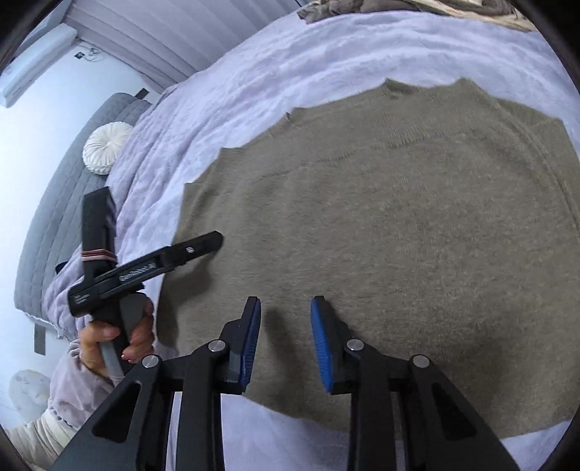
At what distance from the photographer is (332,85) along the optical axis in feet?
0.722

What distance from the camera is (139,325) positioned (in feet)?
0.552

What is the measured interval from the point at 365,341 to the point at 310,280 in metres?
0.054

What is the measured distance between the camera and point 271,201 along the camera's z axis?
7.99 inches

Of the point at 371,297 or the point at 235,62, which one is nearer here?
the point at 371,297

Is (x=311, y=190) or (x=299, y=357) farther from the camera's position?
(x=311, y=190)

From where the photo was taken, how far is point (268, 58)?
1.298 ft

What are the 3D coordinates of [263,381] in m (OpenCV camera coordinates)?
(-0.015, 0.095, 0.137)

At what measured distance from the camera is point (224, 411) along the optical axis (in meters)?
0.152

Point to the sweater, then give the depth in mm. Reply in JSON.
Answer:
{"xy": [399, 236], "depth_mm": 121}

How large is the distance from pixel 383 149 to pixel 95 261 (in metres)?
0.266

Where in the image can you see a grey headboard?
[65,188]

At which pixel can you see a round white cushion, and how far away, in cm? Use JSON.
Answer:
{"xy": [107, 149], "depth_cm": 86.8}

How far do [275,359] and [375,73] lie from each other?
304mm

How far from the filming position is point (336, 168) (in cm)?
17.3

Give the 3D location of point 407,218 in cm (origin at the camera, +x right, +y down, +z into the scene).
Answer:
(7.5, -1.7, 12.1)

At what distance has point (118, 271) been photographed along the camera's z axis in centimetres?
14.3

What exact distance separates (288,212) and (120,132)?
1.382 metres

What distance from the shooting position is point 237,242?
7.96 inches

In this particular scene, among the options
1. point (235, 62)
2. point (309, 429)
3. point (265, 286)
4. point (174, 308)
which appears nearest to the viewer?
point (309, 429)
